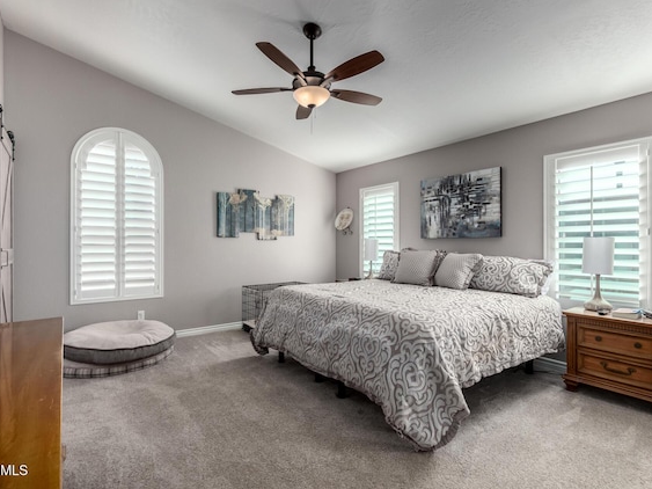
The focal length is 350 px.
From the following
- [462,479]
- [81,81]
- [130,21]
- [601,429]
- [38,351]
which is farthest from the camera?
[81,81]

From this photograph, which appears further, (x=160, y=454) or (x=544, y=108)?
(x=544, y=108)

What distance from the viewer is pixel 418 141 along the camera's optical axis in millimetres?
4423

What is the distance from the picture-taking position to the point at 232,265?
4.86 m

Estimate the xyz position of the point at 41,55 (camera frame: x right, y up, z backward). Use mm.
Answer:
(-3001, 1994, -3640)

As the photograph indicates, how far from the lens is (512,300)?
9.47 ft

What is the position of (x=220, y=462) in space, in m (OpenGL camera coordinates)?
(-0.57, -1.18, -1.89)

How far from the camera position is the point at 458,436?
2.21 meters

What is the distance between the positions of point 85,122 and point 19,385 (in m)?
3.78

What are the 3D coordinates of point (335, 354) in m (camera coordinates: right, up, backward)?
(0.06, -0.78, -2.54)

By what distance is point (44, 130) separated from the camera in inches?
143

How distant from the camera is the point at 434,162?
452 cm

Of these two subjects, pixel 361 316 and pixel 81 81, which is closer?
pixel 361 316

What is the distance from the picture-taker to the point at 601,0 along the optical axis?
2.09m

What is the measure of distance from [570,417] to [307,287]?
222cm

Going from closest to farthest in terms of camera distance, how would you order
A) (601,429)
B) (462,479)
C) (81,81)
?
(462,479)
(601,429)
(81,81)

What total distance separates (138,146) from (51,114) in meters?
0.86

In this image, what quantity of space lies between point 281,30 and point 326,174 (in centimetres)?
328

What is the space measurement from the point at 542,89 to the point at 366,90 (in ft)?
4.88

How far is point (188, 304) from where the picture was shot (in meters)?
4.48

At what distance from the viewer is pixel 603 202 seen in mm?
3132

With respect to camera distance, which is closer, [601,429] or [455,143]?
[601,429]

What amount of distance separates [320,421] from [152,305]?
9.27 feet
